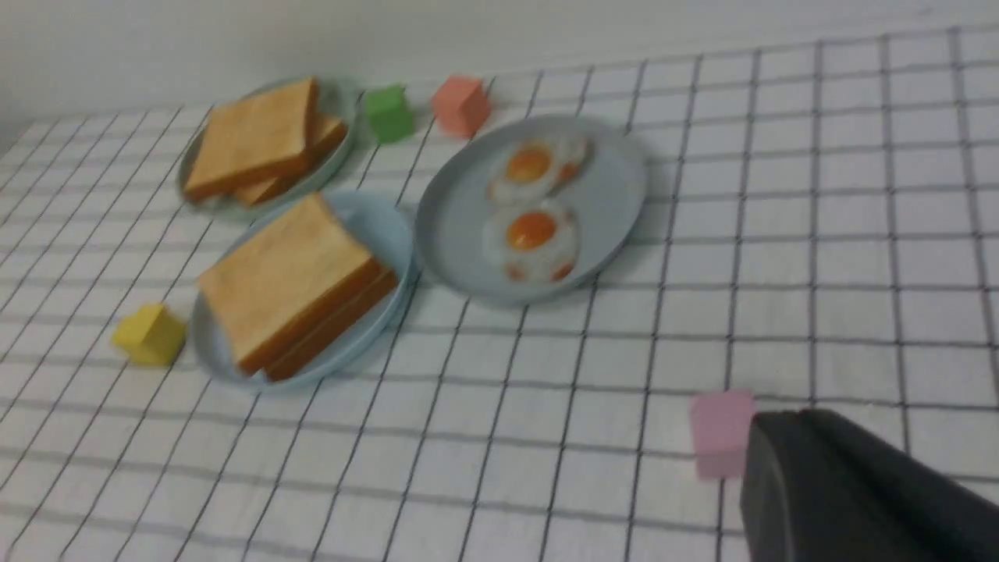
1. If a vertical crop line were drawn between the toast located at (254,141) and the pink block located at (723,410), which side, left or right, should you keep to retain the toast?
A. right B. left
B.
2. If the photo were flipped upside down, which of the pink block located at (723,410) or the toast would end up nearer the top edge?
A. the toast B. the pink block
B.
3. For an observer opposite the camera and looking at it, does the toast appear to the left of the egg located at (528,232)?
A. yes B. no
B.
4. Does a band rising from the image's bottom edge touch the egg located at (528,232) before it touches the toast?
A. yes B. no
A.
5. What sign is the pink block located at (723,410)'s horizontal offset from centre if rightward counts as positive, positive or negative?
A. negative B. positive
B.
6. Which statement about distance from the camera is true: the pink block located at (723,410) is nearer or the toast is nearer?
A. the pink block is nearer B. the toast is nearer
A.
